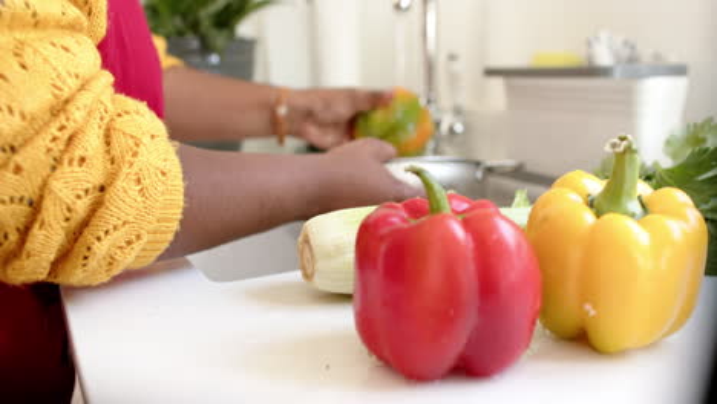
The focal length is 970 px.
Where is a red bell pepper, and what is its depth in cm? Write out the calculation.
Location: (445, 285)
Opposite edges: (374, 211), (515, 360)
Span in the image = √((515 - 374)² + (360 - 211)²) = 205 px
Real span ≈ 9.9 cm
Depth = focal length × real span / span in the image = 970 × 9.9 / 205 = 46.8 cm
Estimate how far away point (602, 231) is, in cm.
48.6
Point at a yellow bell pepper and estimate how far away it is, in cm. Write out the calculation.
Location: (618, 256)
Opposite edges: (608, 144), (631, 348)
Span in the image = √((631 - 608)² + (348 - 144)²) = 205 px
Real span ≈ 10.5 cm
Depth = focal length × real span / span in the image = 970 × 10.5 / 205 = 49.7 cm
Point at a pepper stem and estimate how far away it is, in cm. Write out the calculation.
Location: (621, 181)
Opposite edges: (619, 213), (625, 135)
Span in the image = √((625 - 619)² + (213 - 135)²) = 78 px
Real span ≈ 4.0 cm
Depth = focal length × real span / span in the image = 970 × 4.0 / 78 = 49.7 cm
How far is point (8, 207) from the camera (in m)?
0.548
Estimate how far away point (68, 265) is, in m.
0.585
